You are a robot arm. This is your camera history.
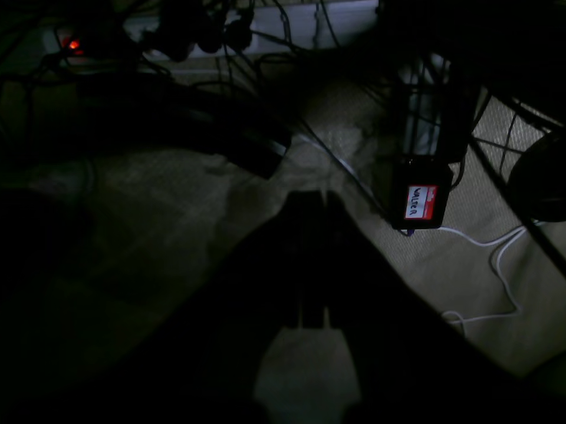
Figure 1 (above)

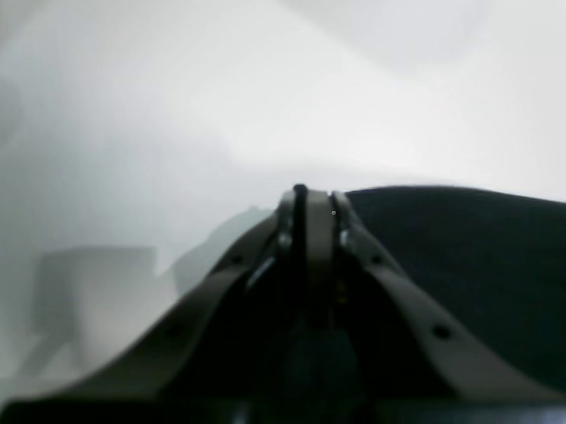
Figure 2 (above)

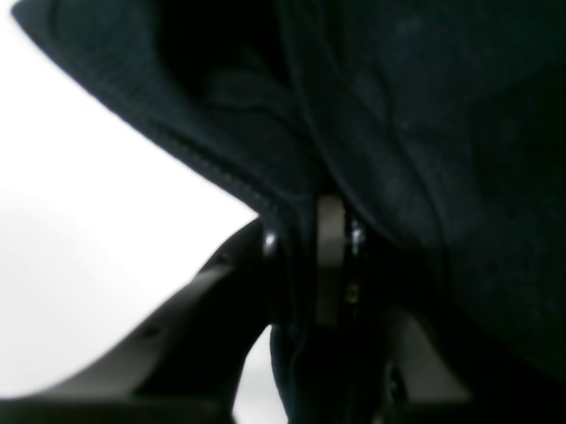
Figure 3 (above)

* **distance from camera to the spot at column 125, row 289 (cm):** 15.5
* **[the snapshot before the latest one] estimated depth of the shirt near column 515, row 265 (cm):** 14.5
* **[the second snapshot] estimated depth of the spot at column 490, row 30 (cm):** 16.3
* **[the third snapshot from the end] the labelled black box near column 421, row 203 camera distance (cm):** 60.0
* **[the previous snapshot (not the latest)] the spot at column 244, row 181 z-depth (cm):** 15.7
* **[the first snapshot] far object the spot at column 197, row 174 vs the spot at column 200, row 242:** spot at column 200, row 242
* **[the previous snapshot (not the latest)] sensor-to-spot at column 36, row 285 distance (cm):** 15.3
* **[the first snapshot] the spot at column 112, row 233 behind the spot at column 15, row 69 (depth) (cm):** 21.9
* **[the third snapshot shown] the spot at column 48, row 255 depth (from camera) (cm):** 16.5
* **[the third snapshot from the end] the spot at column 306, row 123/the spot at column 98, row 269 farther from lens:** spot at column 98, row 269
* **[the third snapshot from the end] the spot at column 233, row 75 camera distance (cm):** 57.6
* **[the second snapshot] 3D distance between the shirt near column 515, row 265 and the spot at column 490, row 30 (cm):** 12.5
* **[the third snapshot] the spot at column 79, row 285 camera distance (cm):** 16.5
